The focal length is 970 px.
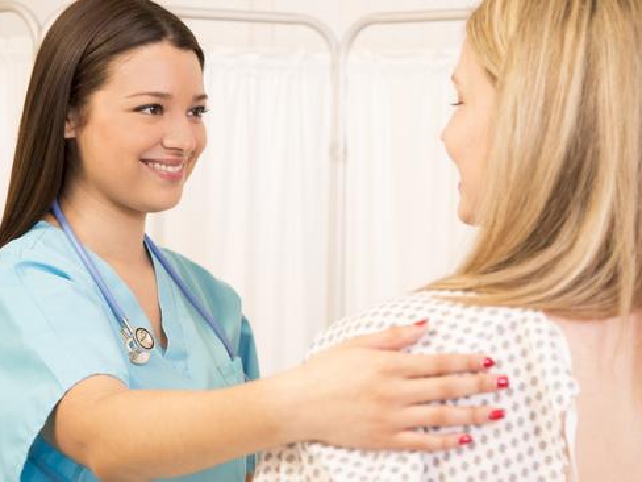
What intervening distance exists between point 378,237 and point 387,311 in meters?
1.41

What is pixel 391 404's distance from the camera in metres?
0.84

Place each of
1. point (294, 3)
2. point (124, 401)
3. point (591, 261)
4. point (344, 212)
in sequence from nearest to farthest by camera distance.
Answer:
point (591, 261) → point (124, 401) → point (344, 212) → point (294, 3)

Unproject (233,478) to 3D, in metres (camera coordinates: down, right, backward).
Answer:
(0.36, -0.13, -1.46)

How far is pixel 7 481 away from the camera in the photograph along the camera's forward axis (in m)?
1.22

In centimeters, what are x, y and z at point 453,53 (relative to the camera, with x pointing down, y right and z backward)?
(-43, 30, -222)

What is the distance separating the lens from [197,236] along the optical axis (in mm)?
2340

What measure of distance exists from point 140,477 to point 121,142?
526 mm

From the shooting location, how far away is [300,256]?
7.61 feet

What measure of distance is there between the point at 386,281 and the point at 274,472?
4.57 feet

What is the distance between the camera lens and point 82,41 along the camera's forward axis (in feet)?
4.56

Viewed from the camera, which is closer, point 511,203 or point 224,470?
point 511,203

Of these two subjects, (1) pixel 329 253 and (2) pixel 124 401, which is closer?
(2) pixel 124 401

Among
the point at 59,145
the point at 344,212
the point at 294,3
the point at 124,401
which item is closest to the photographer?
the point at 124,401

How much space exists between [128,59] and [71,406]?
513 mm

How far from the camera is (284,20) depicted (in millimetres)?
2204

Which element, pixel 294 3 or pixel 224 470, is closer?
pixel 224 470

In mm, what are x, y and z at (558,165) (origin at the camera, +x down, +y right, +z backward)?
(-70, 218, -886)

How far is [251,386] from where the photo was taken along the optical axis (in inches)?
36.3

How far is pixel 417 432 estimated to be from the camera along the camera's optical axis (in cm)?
85

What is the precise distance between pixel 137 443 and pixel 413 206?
1337mm

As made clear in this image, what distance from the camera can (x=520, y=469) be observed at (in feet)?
2.79

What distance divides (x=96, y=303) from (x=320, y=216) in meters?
1.06
